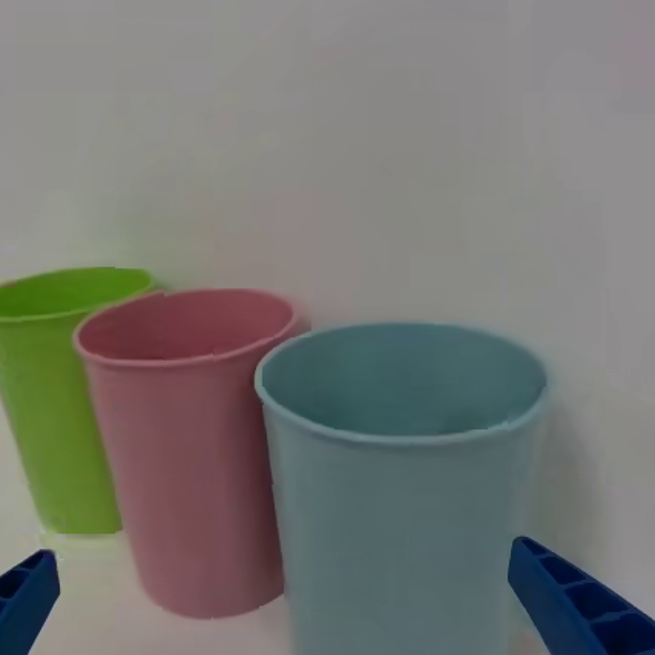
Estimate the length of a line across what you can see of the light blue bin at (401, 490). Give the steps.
Physical span ≈ 13.0 cm
Opposite edges: (281, 533), (514, 533)
Span in the image = 514 - 281 = 233 px
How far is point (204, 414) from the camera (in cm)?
39.3
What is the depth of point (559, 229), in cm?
35.0
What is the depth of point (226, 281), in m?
0.533
